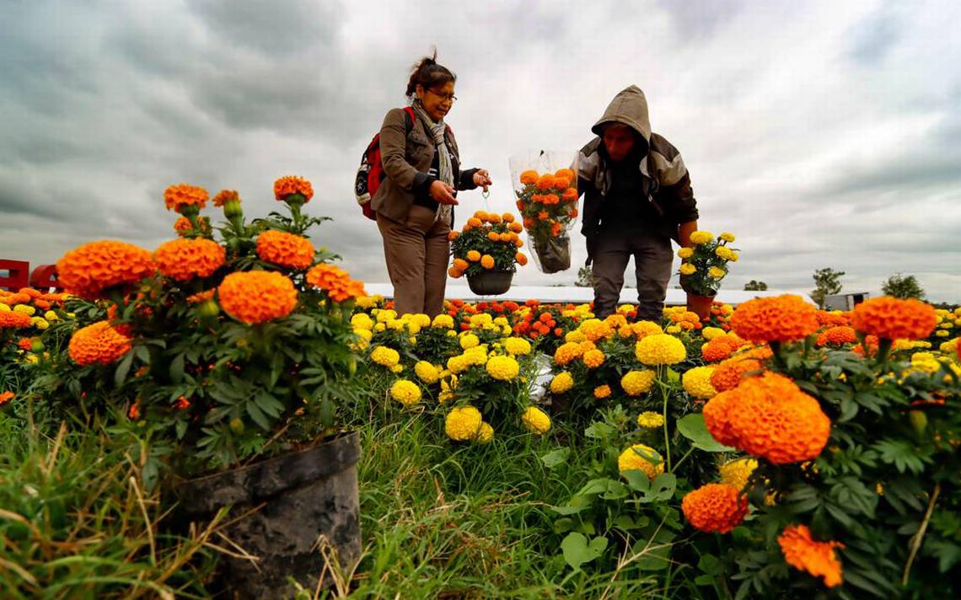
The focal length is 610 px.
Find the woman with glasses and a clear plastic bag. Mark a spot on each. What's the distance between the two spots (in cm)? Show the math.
Woman with glasses: pixel (421, 190), depth ≈ 252.3 cm
Clear plastic bag: pixel (547, 204), depth ≈ 278.4 cm
Difference in the image plane ≈ 54.9 cm
Depth difference = 278.4 - 252.3 = 26.1 cm
Straight-line distance = √(difference in the image plane² + depth difference²) = √(54.9² + 26.1²) = 60.8 cm
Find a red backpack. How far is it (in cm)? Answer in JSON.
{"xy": [373, 170], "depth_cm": 267.2}
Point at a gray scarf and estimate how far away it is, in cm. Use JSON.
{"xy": [441, 153], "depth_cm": 263.4}
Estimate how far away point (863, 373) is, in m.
1.055
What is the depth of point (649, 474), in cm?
141.3
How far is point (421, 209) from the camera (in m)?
2.556
